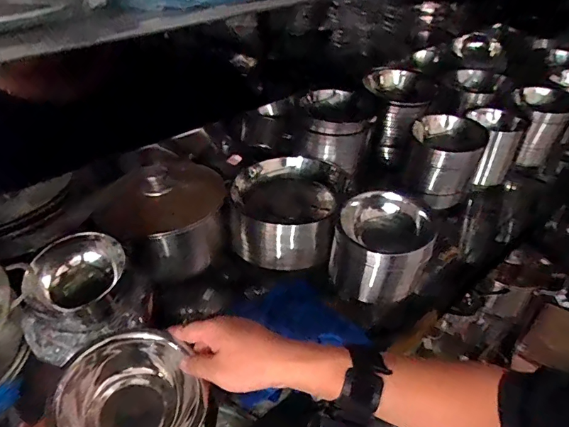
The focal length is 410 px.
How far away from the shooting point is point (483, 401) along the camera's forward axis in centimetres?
37.1

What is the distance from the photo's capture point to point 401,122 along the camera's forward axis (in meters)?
0.83

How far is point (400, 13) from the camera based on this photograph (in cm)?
101.1

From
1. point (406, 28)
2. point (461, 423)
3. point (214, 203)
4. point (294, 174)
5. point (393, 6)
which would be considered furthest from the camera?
point (406, 28)

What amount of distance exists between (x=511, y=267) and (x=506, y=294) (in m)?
0.09

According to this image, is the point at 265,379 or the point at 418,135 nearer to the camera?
the point at 265,379

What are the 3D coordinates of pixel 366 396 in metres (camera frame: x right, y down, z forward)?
(0.075, 0.168, 0.372)

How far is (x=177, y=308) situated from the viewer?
1055mm

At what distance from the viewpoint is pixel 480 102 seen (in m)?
0.90

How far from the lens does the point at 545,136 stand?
2.609 feet

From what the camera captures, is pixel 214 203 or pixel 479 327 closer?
pixel 214 203

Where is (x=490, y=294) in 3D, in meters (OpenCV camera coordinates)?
(0.540, 0.211, 1.068)

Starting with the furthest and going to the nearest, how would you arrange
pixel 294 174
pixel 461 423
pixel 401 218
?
pixel 294 174 → pixel 401 218 → pixel 461 423

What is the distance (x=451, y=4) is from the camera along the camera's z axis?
930 mm

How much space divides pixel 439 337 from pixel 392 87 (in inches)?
25.46

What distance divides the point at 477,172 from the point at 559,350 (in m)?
0.90

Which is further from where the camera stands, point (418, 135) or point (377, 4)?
point (377, 4)

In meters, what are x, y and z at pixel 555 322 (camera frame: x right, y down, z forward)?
(0.873, 0.351, 1.314)

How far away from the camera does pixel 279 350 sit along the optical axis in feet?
1.26

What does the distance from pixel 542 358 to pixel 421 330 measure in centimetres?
58.6

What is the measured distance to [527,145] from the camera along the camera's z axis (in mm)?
818

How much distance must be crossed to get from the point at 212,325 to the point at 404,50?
1119 mm

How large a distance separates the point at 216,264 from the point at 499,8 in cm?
92.4
